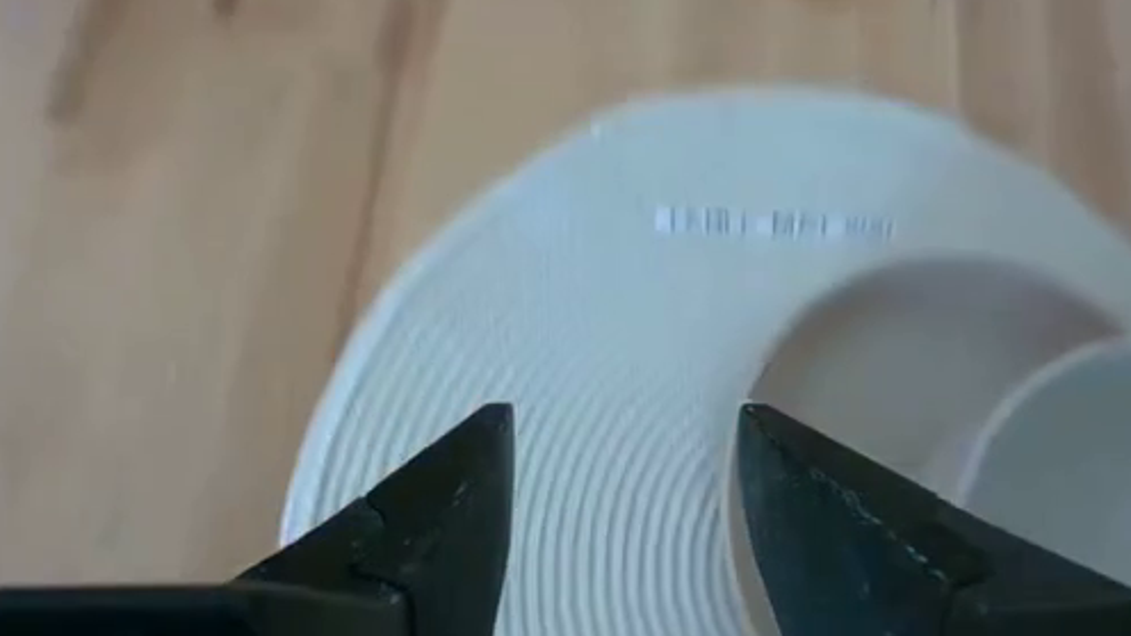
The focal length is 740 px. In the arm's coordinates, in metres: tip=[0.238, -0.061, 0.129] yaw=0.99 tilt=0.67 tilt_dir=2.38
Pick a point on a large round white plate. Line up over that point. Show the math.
Large round white plate: pixel (596, 306)
Going straight down, the gripper lands at: (531, 491)
Offset right in the image: about 0.022 m
Offset up in the image: about 0.063 m
Image right, in the arm's axes = (cos(yaw), sin(yaw)) = (cos(0.99), sin(0.99)) = (0.549, 0.836)
Image up, in the arm's axes = (-sin(yaw), cos(yaw)) = (-0.836, 0.549)
Move = offset right * image right + offset up * image up = 0.022 * (0.549, 0.836) + 0.063 * (-0.836, 0.549) = (-0.041, 0.053) m
Goal = tip + move = (0.238, -0.061) + (-0.041, 0.053) = (0.197, -0.008) m
Length of the move = sqrt((-0.041)^2 + 0.053^2) = 0.067 m
Already lined up (within 0.02 m)? 0.067 >= 0.02, so no
